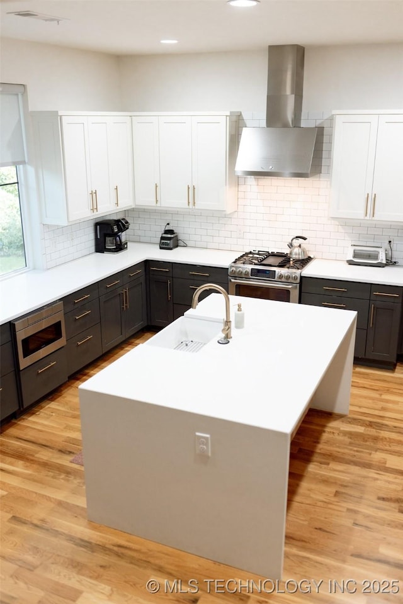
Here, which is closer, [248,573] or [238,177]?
[248,573]

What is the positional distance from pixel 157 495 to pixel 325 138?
397 cm

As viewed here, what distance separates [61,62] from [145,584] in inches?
180

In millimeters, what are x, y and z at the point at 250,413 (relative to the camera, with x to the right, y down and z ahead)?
(248, 565, 2820)

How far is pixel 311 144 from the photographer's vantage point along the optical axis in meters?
5.25

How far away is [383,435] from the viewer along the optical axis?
14.2 ft

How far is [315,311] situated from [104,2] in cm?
259

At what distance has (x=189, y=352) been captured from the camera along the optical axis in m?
3.61

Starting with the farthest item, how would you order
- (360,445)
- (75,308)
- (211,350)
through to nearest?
(75,308) → (360,445) → (211,350)

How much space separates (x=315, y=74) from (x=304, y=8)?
2072 millimetres

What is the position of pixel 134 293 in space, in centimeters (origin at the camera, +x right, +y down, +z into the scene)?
(-72, -9, 596)

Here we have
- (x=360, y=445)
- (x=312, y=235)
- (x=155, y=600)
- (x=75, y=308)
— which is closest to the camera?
(x=155, y=600)

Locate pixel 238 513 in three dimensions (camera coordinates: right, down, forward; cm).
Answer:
(20, 111, 291)

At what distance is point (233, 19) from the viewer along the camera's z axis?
12.6 feet

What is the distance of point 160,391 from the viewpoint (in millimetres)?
3035

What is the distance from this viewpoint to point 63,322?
4.84m

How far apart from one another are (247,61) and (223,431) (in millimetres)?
4236

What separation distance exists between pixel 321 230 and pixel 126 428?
358 centimetres

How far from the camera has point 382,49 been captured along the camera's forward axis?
16.9 feet

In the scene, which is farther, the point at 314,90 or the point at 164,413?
the point at 314,90

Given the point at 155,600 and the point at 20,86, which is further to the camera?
the point at 20,86

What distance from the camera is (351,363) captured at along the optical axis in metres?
4.50

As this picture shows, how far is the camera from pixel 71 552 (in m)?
3.14
